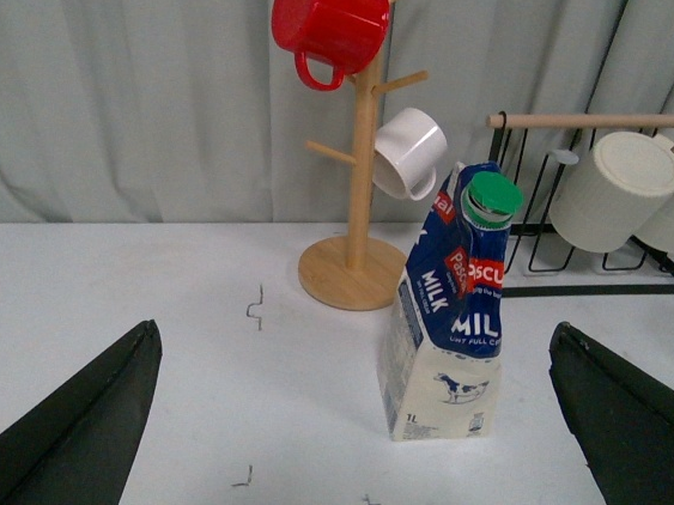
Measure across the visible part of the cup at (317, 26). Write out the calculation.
Real span ≈ 9.0 cm
Edges: (271, 11), (378, 47)
Apparent span = √((378 − 271)² + (47 − 11)²) = 113 px
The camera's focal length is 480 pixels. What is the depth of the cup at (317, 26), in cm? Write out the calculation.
Distance from the camera = focal length × real span / apparent span = 480 × 9.0 / 113 = 38.2 cm
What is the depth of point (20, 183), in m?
0.59
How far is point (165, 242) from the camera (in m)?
0.61
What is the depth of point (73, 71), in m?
0.49
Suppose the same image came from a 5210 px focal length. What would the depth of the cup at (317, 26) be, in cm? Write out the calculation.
Distance from the camera = focal length × real span / apparent span = 5210 × 9.0 / 113 = 415.0 cm
